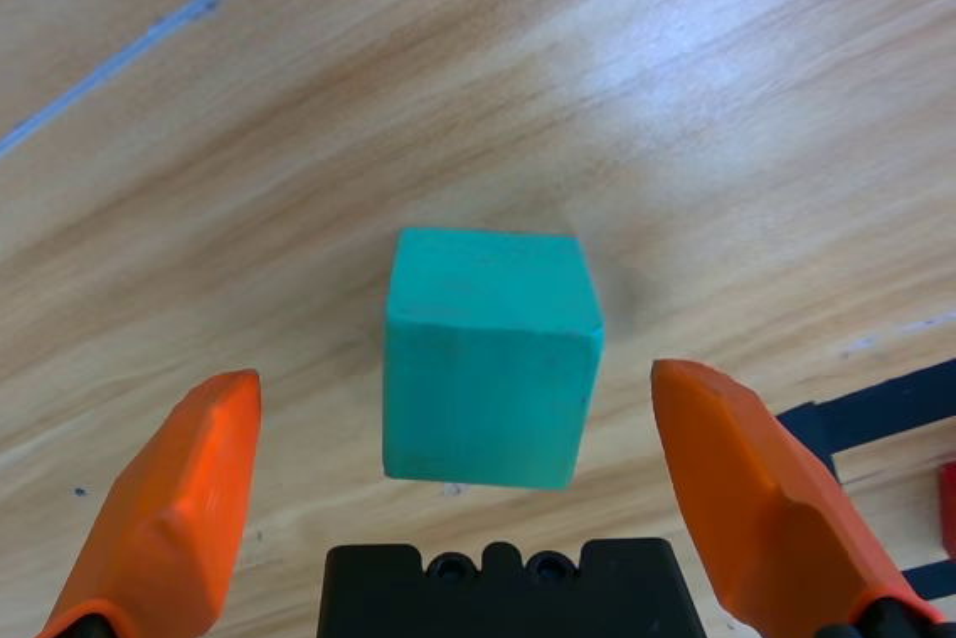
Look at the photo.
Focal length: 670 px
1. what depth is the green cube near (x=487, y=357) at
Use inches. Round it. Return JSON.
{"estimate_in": 5}
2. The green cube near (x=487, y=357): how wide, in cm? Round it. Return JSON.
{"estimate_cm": 4}
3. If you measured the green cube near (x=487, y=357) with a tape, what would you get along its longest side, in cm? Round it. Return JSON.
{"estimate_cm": 5}
